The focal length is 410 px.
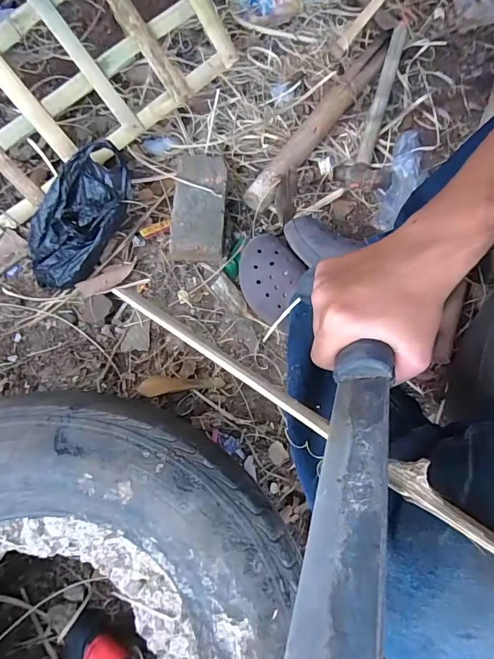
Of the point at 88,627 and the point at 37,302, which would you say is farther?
the point at 37,302

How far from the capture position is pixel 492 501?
0.257 m

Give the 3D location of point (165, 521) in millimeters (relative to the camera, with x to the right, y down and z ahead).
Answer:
(-79, 185, 396)

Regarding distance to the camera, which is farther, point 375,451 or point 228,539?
point 228,539

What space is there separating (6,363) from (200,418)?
1.053ft

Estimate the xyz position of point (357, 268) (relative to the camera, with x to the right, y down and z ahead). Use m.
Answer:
(0.075, -0.042, 0.280)

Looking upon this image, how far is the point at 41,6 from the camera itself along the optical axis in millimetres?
572

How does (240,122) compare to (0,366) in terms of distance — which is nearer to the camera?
(0,366)

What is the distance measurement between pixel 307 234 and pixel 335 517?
468 mm

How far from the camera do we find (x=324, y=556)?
7.66 inches

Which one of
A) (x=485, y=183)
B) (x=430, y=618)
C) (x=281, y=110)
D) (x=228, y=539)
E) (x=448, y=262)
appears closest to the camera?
(x=430, y=618)

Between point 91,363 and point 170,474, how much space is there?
0.305 meters

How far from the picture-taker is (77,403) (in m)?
0.440

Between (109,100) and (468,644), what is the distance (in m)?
0.761

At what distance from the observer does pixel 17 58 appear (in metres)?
0.788

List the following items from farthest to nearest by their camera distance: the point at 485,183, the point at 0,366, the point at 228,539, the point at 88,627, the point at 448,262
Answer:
1. the point at 0,366
2. the point at 88,627
3. the point at 228,539
4. the point at 485,183
5. the point at 448,262

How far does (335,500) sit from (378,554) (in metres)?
0.032

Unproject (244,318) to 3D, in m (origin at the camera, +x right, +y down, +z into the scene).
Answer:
(-0.004, -0.017, 0.663)

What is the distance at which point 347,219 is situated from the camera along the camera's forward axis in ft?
2.390

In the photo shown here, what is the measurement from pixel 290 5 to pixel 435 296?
83.8cm

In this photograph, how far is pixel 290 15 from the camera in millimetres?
814

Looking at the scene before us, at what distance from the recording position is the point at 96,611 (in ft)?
1.806

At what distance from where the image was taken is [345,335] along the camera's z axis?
265mm
